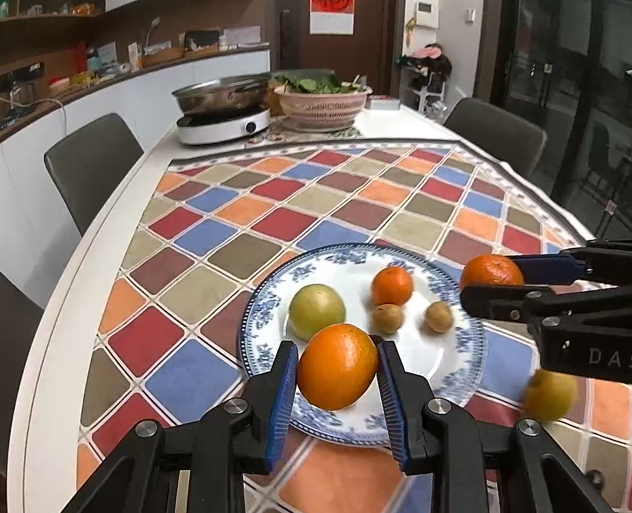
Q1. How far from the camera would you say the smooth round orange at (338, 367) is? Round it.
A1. 10 centimetres.

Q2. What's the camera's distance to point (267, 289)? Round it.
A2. 29 centimetres.

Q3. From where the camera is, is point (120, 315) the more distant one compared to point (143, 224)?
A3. Nope.

